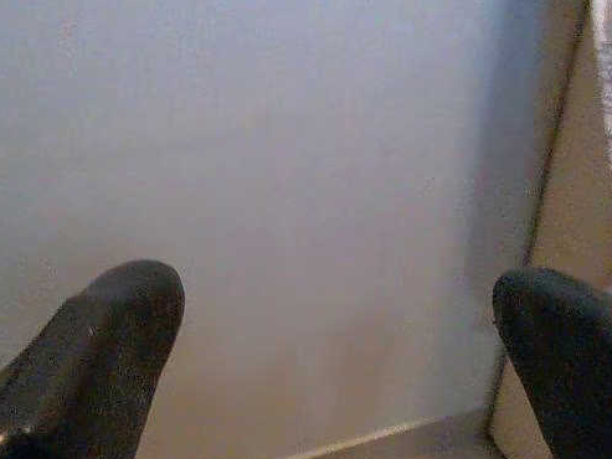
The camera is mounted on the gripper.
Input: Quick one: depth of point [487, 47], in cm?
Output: 55 cm
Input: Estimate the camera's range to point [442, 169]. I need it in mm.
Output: 616 mm
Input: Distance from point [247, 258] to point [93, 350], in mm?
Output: 540 mm
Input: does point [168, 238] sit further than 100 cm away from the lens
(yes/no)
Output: no
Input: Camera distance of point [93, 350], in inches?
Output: 3 in
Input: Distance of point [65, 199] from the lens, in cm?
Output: 51 cm
